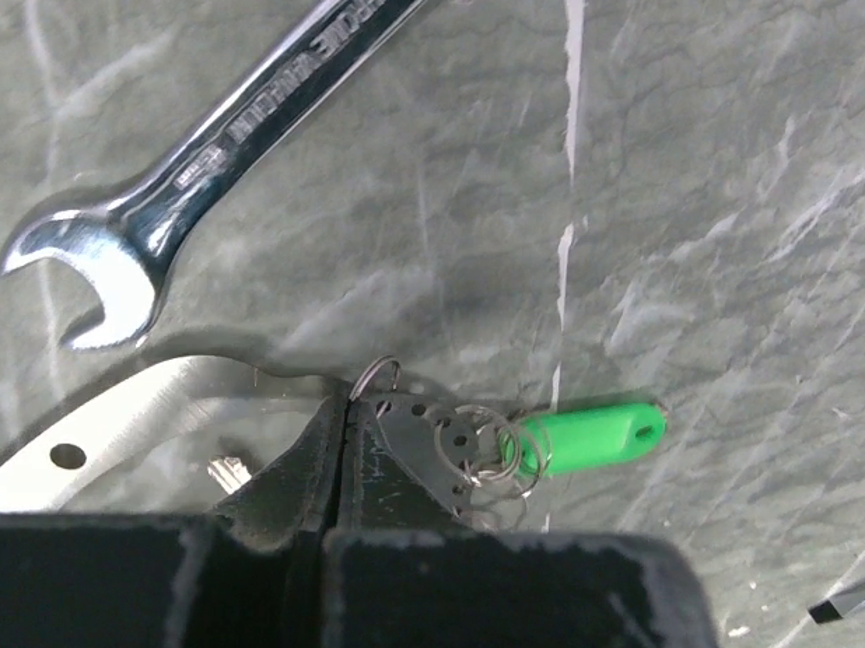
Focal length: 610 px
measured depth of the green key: 17.6 centimetres
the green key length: 4.4 centimetres
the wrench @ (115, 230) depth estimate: 13.4 centimetres
